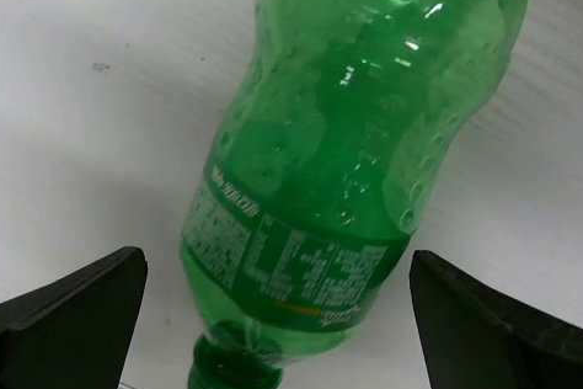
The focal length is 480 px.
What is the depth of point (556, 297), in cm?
18.1
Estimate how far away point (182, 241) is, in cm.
14.1
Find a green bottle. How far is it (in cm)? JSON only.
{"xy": [390, 16], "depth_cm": 9.7}
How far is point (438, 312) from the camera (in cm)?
11.9
